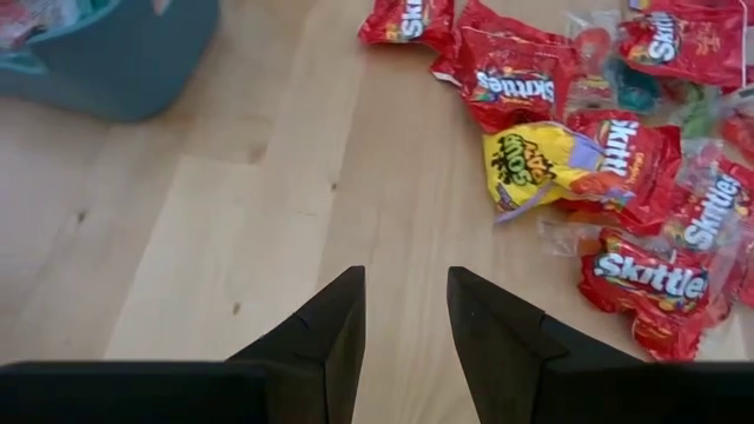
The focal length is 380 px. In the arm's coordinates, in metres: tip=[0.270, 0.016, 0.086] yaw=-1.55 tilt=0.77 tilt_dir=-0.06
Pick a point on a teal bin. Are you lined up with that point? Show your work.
Teal bin: pixel (106, 66)
Where the gripper would land, going straight down: (387, 326)
Gap right in the picture ≈ -0.137 m
Gap up in the picture ≈ 0.110 m
Picture right, in the arm's axes = (cos(yaw), sin(yaw)) = (cos(-1.55), sin(-1.55)) = (0.021, -1.000)
Picture up, in the arm's axes = (-sin(yaw), cos(yaw)) = (1.000, 0.021)
Move = gap right × picture right + gap up × picture up = -0.137 × (0.021, -1.000) + 0.110 × (1.000, 0.021) = (0.107, 0.139) m
Target = tip + move = (0.270, 0.016) + (0.107, 0.139) = (0.377, 0.155) m
Distance to move = √(0.107² + 0.139²) = 0.175 m
Lined up (within 0.02 m)? 0.175 ≥ 0.02, so no
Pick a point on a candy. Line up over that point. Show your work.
Candy: pixel (404, 21)
Where the gripper would land, going straight down: (387, 326)
Gap right in the picture ≈ 0.012 m
Gap up in the picture ≈ 0.195 m
Picture right, in the arm's axes = (cos(yaw), sin(yaw)) = (cos(-1.55), sin(-1.55)) = (0.021, -1.000)
Picture up, in the arm's axes = (-sin(yaw), cos(yaw)) = (1.000, 0.021)
Move = gap right × picture right + gap up × picture up = 0.012 × (0.021, -1.000) + 0.195 × (1.000, 0.021) = (0.195, -0.008) m
Target = tip + move = (0.270, 0.016) + (0.195, -0.008) = (0.465, 0.008) m
Distance to move = √(0.195² + (-0.008)²) = 0.195 m
Lined up before moving (within 0.02 m)? 0.195 ≥ 0.02, so no
